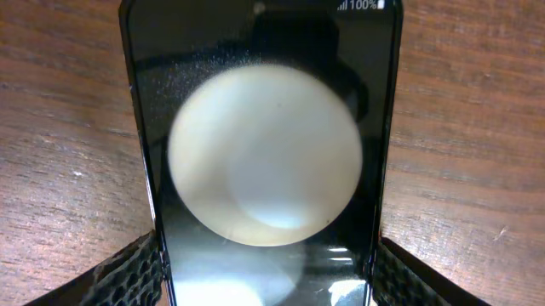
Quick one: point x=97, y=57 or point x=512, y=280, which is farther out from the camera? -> point x=512, y=280
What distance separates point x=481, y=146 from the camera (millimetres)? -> 90
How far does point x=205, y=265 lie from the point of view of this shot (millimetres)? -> 95
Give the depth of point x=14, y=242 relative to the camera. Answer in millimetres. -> 104
